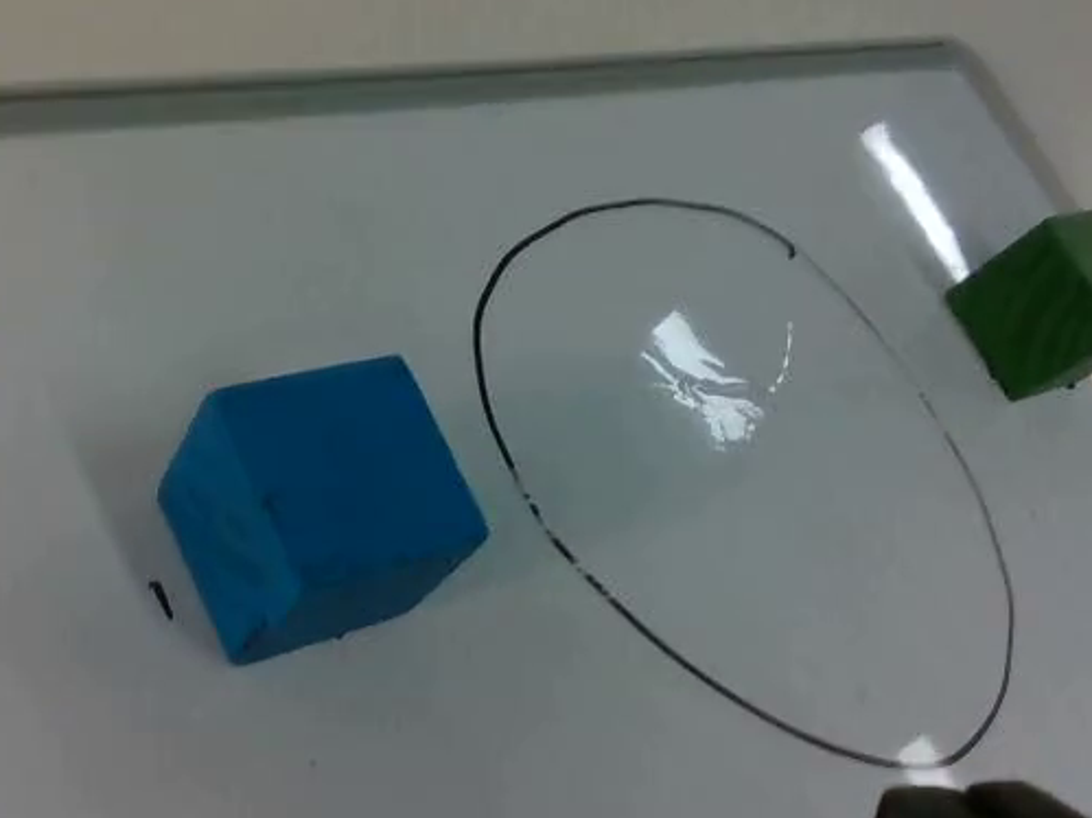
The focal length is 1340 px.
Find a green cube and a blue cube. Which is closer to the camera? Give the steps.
Green cube: at (1047, 296), depth ≈ 48.1 cm
Blue cube: at (322, 499), depth ≈ 28.1 cm
Depths: 28.1 < 48.1
Answer: blue cube
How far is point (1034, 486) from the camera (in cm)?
47.9
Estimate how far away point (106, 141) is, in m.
0.373
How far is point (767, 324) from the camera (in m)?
0.458
